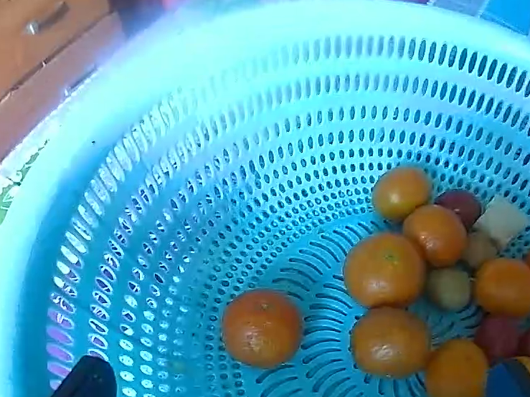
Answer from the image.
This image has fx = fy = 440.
### How wide is the orange fruit at (262, 327) where the fingers would close on it, in centimeters? Leave out the unit.
3.9

### Give me the depth of the dark red round fruit at (498, 337). (in centimeters) Leave out the unit.
21.7

